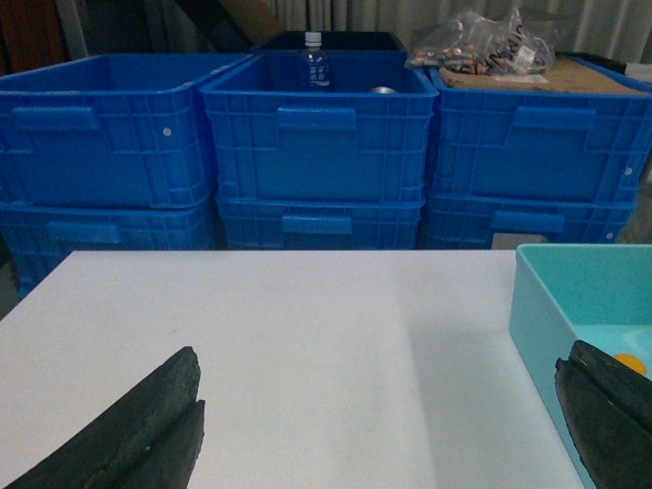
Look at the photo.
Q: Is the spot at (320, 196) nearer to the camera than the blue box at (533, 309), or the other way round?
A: It looks like the blue box at (533, 309) is nearer.
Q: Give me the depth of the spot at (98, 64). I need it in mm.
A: Estimated at 876 mm.
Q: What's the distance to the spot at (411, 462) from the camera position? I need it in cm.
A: Roughly 34.3 cm from the viewpoint.
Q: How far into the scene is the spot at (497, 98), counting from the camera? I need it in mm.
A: Depth: 599 mm.
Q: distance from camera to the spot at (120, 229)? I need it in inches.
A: Around 25.2 in.
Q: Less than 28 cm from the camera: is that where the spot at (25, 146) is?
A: no
